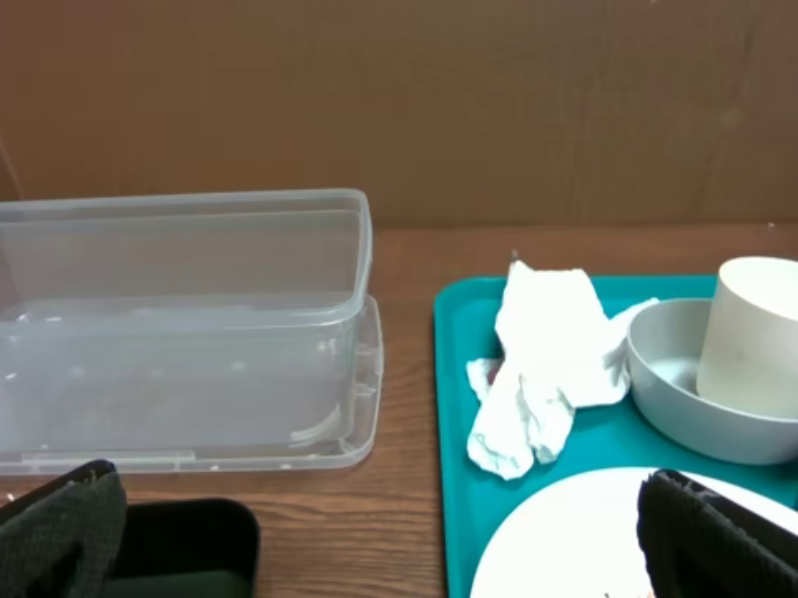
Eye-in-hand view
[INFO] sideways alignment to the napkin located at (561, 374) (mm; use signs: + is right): 107
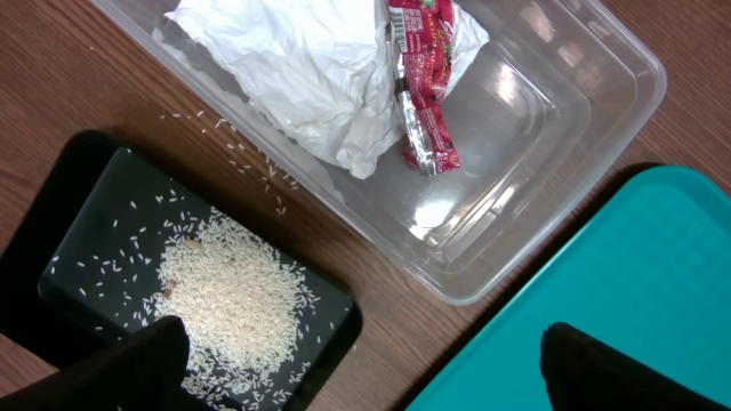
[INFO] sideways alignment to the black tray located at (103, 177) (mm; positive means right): -229
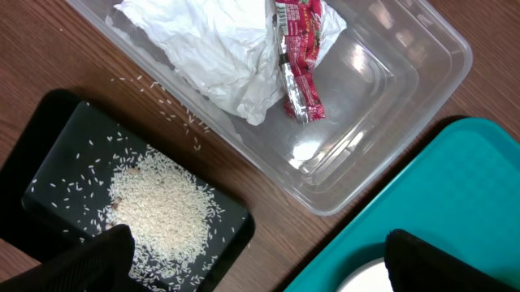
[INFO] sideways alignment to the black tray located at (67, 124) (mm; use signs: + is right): -234
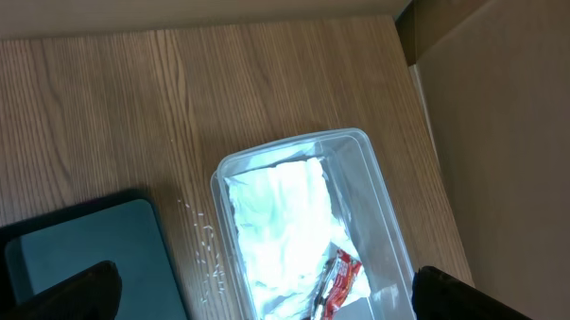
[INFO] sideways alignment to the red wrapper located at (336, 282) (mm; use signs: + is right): 82
